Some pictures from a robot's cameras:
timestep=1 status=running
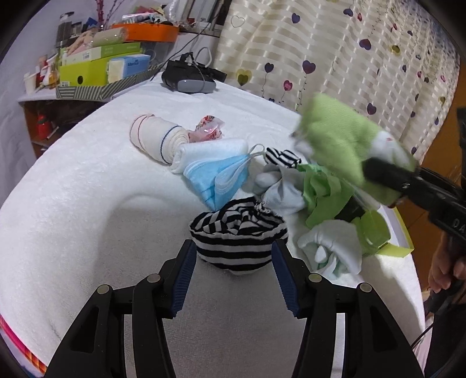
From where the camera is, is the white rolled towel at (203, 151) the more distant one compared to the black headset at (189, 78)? No.
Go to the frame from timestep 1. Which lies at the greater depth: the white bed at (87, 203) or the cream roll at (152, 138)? Of the white bed at (87, 203) and the cream roll at (152, 138), the camera is farther from the cream roll.
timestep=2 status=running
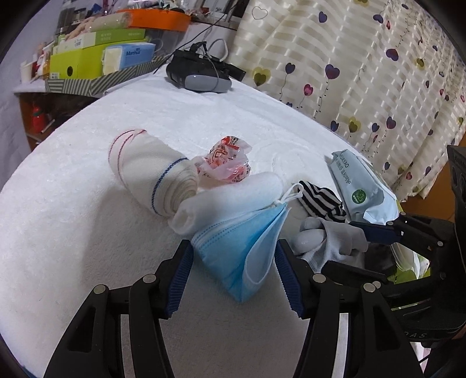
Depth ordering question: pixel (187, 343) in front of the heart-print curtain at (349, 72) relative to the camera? Yes.
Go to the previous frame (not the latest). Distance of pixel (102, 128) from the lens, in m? By my estimate, pixel (102, 128) is 0.211 meters from the camera.
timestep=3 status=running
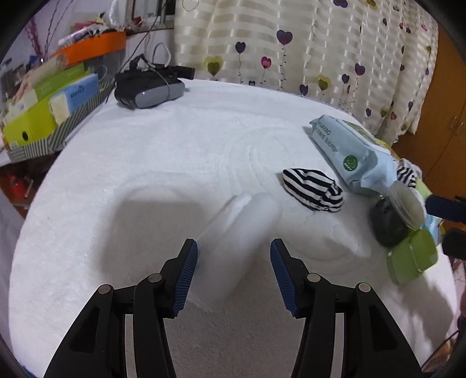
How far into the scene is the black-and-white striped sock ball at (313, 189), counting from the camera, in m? The range from the camera to the black-and-white striped sock ball at (313, 189) is 0.175 meters.
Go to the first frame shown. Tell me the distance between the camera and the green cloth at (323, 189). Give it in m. By my estimate, the green cloth at (323, 189) is 0.187 meters from the camera.
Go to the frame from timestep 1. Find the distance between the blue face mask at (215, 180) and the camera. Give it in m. The z-distance from the camera to the blue face mask at (215, 180) is 0.168 meters.
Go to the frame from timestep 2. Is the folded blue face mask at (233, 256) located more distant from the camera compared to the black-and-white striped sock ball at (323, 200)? No.
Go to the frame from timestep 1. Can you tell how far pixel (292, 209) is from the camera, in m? Relative to the camera, pixel (292, 209) sits at a depth of 0.201 meters.
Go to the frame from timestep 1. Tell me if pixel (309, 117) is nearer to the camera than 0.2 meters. Yes.
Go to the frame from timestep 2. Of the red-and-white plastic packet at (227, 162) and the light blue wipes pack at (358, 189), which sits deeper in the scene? Between the light blue wipes pack at (358, 189) and the red-and-white plastic packet at (227, 162), the one that lies farther from the camera is the light blue wipes pack.
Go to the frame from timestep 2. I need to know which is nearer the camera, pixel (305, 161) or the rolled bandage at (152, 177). Of the rolled bandage at (152, 177) and pixel (305, 161), the one nearer the lens is the rolled bandage at (152, 177).
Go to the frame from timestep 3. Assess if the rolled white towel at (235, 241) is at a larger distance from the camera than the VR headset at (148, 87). No.
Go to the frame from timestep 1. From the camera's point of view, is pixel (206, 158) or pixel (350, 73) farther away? Comparing how far pixel (350, 73) and pixel (206, 158) are from the camera, the farther is pixel (350, 73).
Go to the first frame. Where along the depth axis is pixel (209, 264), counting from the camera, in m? The distance between the lens and pixel (209, 264) is 0.143 meters.
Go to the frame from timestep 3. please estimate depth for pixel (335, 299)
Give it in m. The distance from the camera to pixel (335, 299) is 0.063 meters.
